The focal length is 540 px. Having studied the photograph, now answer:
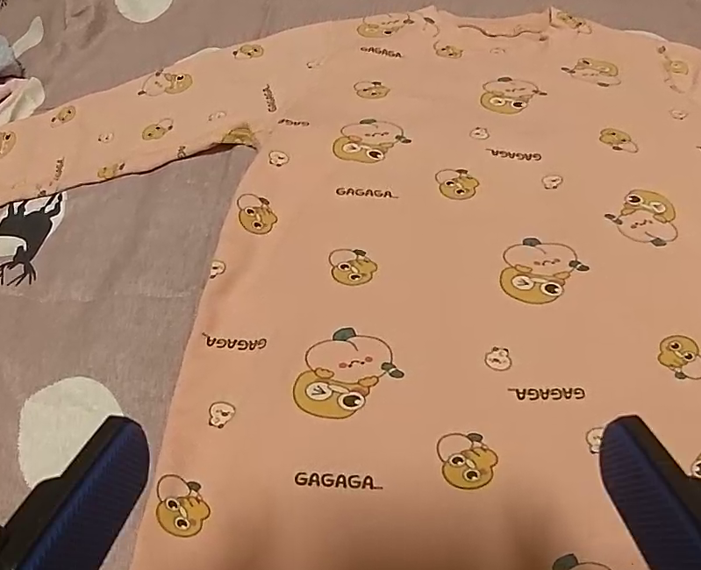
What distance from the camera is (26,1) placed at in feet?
1.802

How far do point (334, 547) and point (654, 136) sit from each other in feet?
1.060

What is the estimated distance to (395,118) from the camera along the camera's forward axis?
354mm

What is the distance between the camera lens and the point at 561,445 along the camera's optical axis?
21.1 cm

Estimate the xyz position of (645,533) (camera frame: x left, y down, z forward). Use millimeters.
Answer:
(-55, 48, 83)

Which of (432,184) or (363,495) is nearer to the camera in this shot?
(363,495)

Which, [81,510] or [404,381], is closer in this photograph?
[81,510]

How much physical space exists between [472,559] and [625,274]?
0.547 feet

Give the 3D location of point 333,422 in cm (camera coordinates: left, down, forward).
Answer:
(0.8, 6.0, 23.0)

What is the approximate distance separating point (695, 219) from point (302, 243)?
235mm

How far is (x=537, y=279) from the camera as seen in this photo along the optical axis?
0.265 metres

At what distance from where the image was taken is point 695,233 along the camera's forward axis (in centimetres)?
27.1

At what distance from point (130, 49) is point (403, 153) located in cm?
32.4

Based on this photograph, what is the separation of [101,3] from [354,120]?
0.361 m

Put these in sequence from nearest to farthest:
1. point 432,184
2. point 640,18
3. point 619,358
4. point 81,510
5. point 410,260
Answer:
point 81,510, point 619,358, point 410,260, point 432,184, point 640,18

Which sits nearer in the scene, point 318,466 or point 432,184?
point 318,466

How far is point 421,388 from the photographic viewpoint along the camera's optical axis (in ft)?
0.775

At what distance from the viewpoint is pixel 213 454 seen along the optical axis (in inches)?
8.84

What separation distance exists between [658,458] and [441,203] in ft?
0.759

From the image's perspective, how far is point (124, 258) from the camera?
0.306 meters

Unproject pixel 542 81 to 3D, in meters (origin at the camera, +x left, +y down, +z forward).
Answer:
(-0.144, -0.154, 0.369)

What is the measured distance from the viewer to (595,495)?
19.6 cm

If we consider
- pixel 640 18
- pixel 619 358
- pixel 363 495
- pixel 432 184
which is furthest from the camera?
pixel 640 18
